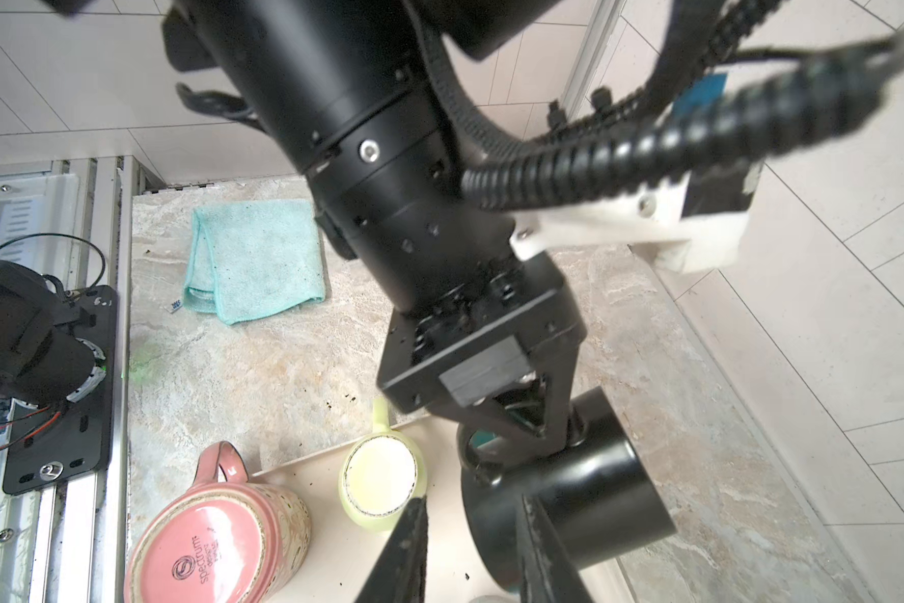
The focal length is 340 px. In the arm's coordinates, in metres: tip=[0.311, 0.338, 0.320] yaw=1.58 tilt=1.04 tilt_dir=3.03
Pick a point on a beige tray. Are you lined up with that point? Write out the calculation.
Beige tray: pixel (344, 548)
Going straight down, the gripper lands at: (410, 542)
Error right in the image ≈ -0.063 m
Error up in the image ≈ -0.004 m
Image right, in the arm's axes = (cos(yaw), sin(yaw)) = (cos(1.58), sin(1.58)) = (-0.009, 1.000)
Image up, in the arm's axes = (-sin(yaw), cos(yaw)) = (-1.000, -0.009)
Move = error right · image right + error up · image up = -0.063 · (-0.009, 1.000) + (-0.004) · (-1.000, -0.009) = (0.005, -0.063) m
Goal = tip + move = (0.311, 0.338) + (0.005, -0.063) = (0.316, 0.275) m
Distance to move = √(0.005² + (-0.063)²) = 0.063 m
Lined up (within 0.02 m)? 0.063 ≥ 0.02, so no
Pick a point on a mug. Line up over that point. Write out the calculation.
Mug: pixel (222, 546)
Going straight down, the gripper lands at: (410, 542)
Error right in the image ≈ -0.128 m
Error up in the image ≈ -0.003 m
Image right, in the arm's axes = (cos(yaw), sin(yaw)) = (cos(1.58), sin(1.58)) = (-0.009, 1.000)
Image up, in the arm's axes = (-sin(yaw), cos(yaw)) = (-1.000, -0.009)
Move = error right · image right + error up · image up = -0.128 · (-0.009, 1.000) + (-0.003) · (-1.000, -0.009) = (0.004, -0.128) m
Goal = tip + move = (0.311, 0.338) + (0.004, -0.128) = (0.315, 0.210) m
Distance to move = √(0.004² + (-0.128)²) = 0.128 m
Lined up already (within 0.02 m)? 0.128 ≥ 0.02, so no
